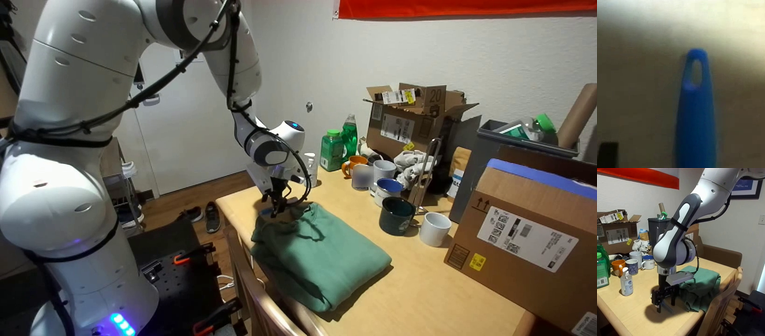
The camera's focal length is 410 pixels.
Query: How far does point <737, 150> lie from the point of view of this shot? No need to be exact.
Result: 7 in
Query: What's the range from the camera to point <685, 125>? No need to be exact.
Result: 6 in
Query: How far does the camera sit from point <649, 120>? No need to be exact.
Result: 6 in
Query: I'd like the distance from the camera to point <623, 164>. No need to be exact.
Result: 6 in
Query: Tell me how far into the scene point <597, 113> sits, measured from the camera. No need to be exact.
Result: 6 in
